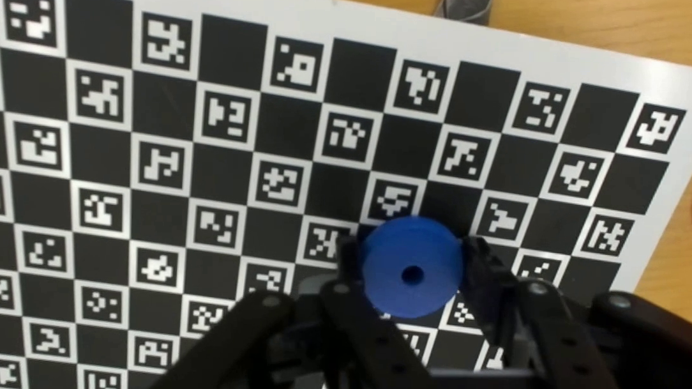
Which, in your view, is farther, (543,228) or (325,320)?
(543,228)

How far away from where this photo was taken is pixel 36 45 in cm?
13.9

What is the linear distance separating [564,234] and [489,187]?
35mm

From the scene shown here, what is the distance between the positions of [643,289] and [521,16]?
0.125 meters

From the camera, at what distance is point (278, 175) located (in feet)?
0.520

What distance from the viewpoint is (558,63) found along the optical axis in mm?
150

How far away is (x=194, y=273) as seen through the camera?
0.171 m

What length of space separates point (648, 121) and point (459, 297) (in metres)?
0.087

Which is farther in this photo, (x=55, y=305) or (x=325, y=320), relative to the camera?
(x=55, y=305)

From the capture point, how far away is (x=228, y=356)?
0.096 m

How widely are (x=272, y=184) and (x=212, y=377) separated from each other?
0.080m

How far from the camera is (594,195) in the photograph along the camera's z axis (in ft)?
0.549

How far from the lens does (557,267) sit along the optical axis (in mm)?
178

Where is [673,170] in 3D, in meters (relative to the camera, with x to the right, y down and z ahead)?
(0.112, -0.008, 0.165)

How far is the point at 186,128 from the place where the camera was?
0.151 metres

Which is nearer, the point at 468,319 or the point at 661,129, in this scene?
the point at 661,129

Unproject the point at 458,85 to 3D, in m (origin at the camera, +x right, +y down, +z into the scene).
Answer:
(0.035, -0.035, 0.151)
